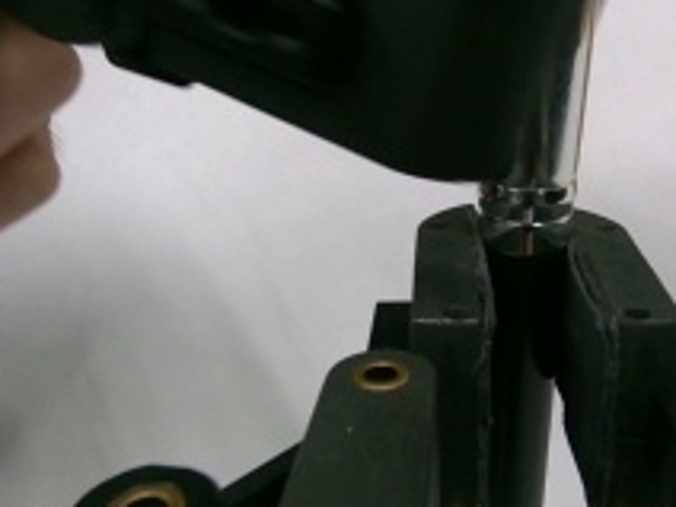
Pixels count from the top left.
**Pick the nearer of the point at (202, 161) and the point at (623, 489).**
Closer: the point at (623, 489)

**quick q: the point at (479, 272) under 3 centimetres from the cam? Yes or no?**
No

**How much distance separates the camera from the point at (454, 377), in centimetres?**
It's 7.6 centimetres away.

